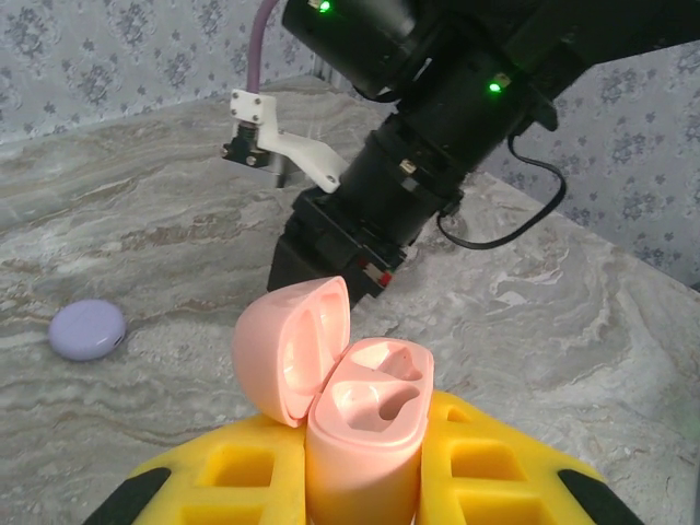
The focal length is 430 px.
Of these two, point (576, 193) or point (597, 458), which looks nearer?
point (597, 458)

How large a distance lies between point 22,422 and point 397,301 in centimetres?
30.5

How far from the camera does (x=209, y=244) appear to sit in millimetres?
423

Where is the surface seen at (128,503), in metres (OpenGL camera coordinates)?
(-0.029, -0.031, -0.055)

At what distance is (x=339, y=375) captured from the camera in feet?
0.277

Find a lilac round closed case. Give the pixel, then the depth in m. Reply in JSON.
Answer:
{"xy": [89, 331], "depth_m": 0.309}

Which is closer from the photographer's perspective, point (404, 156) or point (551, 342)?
point (404, 156)

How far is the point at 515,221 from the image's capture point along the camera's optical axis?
57.8 cm

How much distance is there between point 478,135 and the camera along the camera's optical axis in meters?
0.212

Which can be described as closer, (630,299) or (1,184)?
(1,184)

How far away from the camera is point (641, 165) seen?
599 mm

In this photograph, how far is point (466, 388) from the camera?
36.8 centimetres

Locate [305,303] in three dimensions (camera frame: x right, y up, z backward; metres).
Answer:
(-0.009, -0.007, -0.080)

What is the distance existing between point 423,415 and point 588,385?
1.303 feet

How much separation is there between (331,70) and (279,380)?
85.8 centimetres

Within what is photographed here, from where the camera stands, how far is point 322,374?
0.084 m

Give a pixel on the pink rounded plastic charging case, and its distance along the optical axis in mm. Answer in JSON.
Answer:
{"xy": [366, 432], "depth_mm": 69}

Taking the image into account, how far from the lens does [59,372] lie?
0.301 m

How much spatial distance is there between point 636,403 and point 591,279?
0.555 feet
